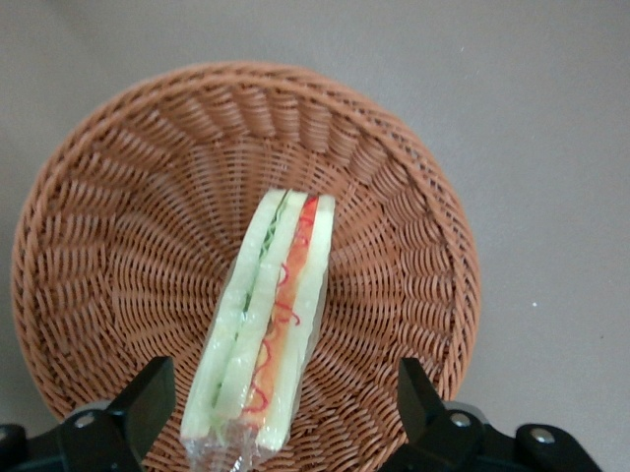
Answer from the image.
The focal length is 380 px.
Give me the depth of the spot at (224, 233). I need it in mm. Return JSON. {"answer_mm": 270}
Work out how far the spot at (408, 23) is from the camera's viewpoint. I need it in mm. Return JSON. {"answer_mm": 261}
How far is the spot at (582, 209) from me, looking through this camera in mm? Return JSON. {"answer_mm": 279}
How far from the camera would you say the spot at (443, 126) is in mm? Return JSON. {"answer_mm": 271}
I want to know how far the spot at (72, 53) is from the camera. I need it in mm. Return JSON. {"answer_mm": 267}
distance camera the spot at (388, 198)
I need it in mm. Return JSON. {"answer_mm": 257}
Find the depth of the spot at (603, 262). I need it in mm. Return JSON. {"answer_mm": 284}
